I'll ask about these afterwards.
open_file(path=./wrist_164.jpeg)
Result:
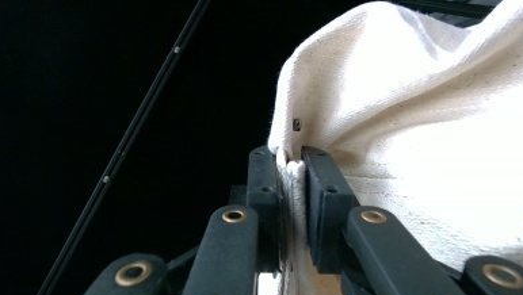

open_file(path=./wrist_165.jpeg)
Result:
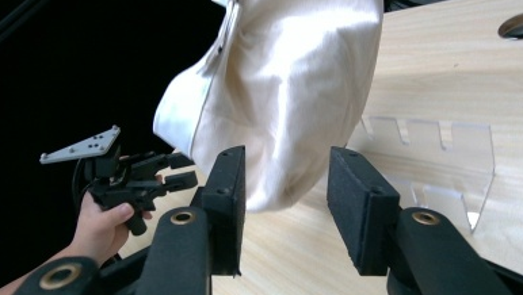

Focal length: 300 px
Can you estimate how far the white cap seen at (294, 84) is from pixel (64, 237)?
53.3 in
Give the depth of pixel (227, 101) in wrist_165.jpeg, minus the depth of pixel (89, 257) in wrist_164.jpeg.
-35.0 in
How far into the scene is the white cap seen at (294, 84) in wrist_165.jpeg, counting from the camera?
7.6 in
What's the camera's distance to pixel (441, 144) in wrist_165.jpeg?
10.8 in
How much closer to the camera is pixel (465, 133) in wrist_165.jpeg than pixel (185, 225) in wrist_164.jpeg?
38.2 in
